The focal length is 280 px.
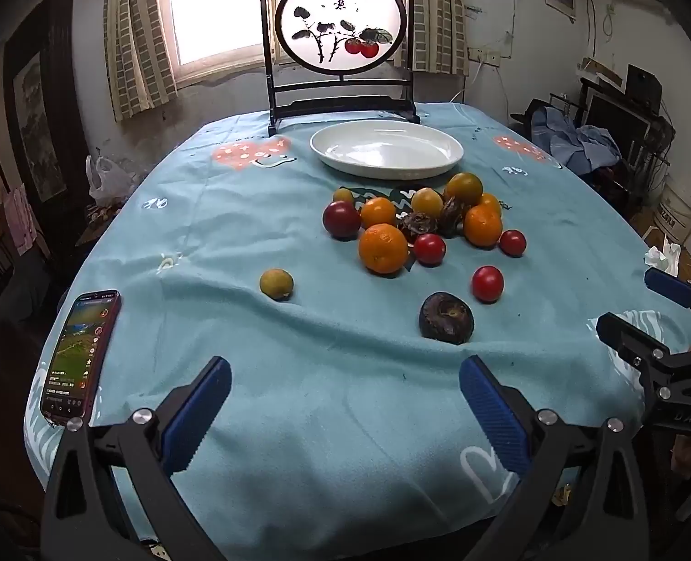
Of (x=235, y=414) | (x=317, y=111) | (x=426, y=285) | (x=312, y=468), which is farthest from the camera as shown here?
(x=317, y=111)

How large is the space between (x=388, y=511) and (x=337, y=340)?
12.6 cm

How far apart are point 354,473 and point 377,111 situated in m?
0.813

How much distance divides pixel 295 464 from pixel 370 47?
2.445ft

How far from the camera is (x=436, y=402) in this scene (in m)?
0.164

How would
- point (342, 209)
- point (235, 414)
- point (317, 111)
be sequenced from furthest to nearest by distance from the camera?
point (317, 111)
point (342, 209)
point (235, 414)

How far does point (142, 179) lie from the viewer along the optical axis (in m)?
1.033

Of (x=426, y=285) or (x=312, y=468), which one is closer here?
(x=312, y=468)

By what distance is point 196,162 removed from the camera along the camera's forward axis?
1.466ft

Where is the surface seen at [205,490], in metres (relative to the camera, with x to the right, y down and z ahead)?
(-0.086, 0.130, 0.121)

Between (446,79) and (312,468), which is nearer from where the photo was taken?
(312,468)

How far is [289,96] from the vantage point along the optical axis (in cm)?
106.0

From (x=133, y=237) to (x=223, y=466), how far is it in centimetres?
33.7

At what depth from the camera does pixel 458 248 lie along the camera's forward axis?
0.927 ft

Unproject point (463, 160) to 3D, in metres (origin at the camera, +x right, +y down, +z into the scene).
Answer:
(0.212, -0.214, 0.439)

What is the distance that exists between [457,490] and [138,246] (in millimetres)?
419

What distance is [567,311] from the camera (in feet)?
0.691

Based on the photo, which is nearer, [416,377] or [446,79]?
[416,377]

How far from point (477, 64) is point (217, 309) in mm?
1538

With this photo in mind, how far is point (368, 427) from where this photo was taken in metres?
0.152

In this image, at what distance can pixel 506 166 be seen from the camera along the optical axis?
0.412m

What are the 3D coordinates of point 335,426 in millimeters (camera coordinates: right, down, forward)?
(-6, 88, 153)

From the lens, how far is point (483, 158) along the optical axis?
1.429 ft
